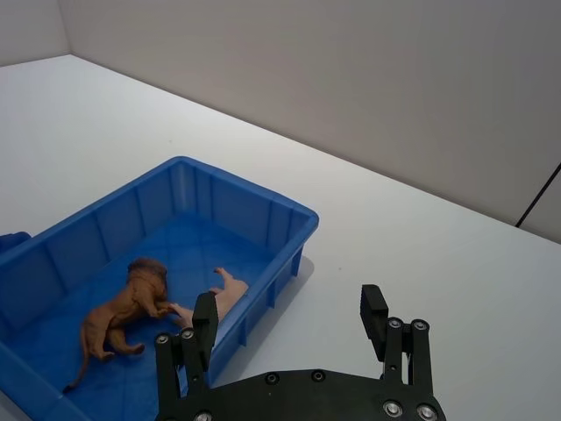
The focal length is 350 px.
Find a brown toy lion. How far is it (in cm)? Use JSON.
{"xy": [143, 297], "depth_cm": 28.2}
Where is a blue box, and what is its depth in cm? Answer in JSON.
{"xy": [189, 215], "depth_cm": 41.2}
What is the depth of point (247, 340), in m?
0.297
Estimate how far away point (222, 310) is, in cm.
28.5
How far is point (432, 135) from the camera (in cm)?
47.5
